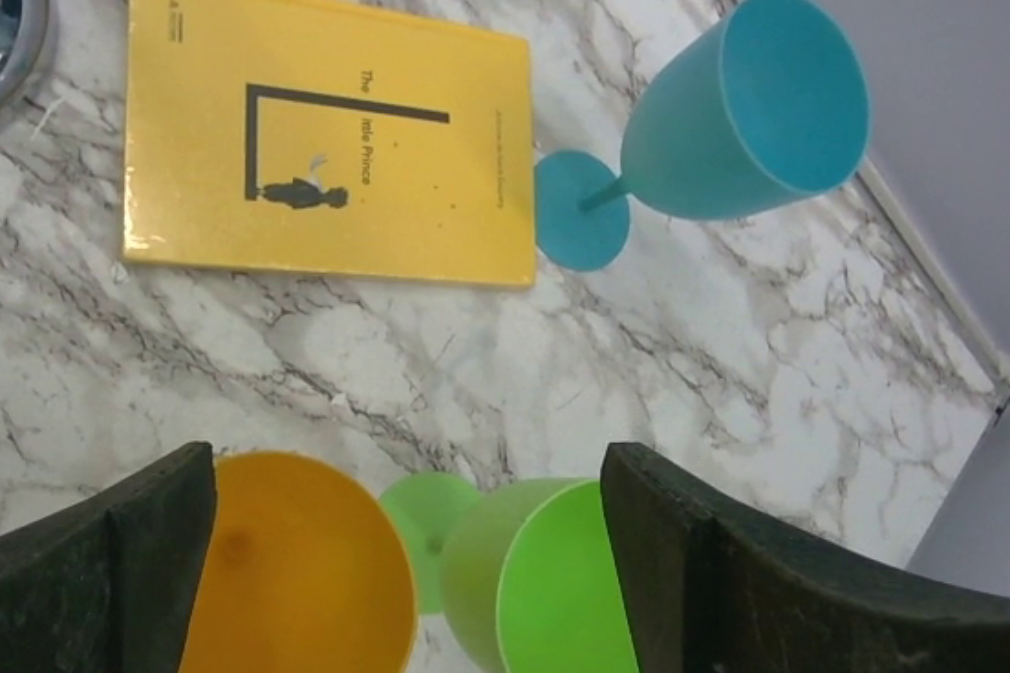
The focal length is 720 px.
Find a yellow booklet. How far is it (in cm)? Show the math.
Location: (315, 134)
Edge pixels: (127, 111), (530, 136)
Span in pixels = √((530 - 127)² + (136 - 111)²) = 404 px
Actual span ≈ 21.4 cm
Distance = focal length × actual span / span in pixels = 720 × 21.4 / 404 = 38.1 cm
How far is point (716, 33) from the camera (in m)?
0.282
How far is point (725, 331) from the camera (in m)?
0.474
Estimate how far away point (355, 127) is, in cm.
37.6
